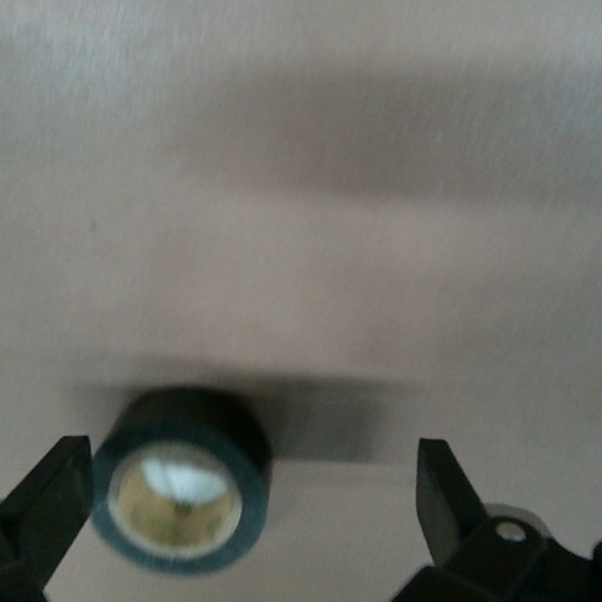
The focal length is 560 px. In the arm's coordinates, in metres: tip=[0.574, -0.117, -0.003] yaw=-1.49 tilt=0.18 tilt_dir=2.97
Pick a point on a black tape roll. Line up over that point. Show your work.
Black tape roll: pixel (179, 481)
Going straight down, the gripper lands at: (254, 474)
Offset right in the picture ~ -0.020 m
Offset up in the picture ~ 0.007 m
Picture right, in the arm's axes = (cos(yaw), sin(yaw)) = (cos(-1.49), sin(-1.49)) = (0.081, -0.997)
Picture up, in the arm's axes = (-sin(yaw), cos(yaw)) = (0.997, 0.081)
Move = offset right * picture right + offset up * picture up = -0.020 * (0.081, -0.997) + 0.007 * (0.997, 0.081) = (0.005, 0.021) m
Target = tip + move = (0.574, -0.117) + (0.005, 0.021) = (0.579, -0.096) m
Length of the move = sqrt(0.005**2 + 0.021**2) = 0.022 m
Lined up already (within 0.02 m)? 0.022 >= 0.02, so no
